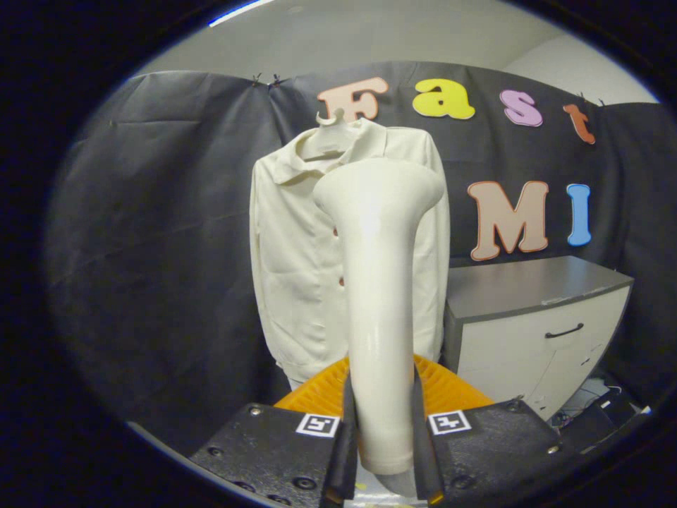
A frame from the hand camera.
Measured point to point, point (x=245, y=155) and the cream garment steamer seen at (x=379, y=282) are 75.8 centimeters apart.
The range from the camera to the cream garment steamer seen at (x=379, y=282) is 10.8 centimeters.
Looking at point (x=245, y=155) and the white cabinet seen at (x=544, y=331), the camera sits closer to the white cabinet seen at (x=544, y=331).
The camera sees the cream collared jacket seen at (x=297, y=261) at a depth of 44.0 centimeters.
